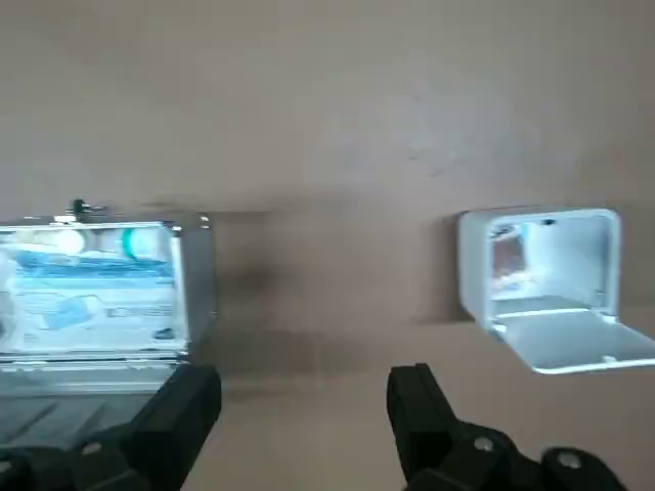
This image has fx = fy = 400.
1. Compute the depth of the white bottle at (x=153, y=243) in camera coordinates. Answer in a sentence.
Measured from the camera, the white bottle at (x=153, y=243) is 46.0 centimetres away.
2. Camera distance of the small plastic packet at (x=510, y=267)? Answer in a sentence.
The image puts the small plastic packet at (x=510, y=267) at a depth of 54.9 centimetres.
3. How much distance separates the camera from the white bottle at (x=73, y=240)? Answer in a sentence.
The white bottle at (x=73, y=240) appears at a camera distance of 46.7 centimetres.
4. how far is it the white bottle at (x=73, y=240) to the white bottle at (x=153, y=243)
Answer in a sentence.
The white bottle at (x=73, y=240) and the white bottle at (x=153, y=243) sit about 10.0 centimetres from each other.
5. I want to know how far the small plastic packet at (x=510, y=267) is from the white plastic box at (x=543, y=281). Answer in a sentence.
The 3D distance between the small plastic packet at (x=510, y=267) and the white plastic box at (x=543, y=281) comes to 5.5 centimetres.
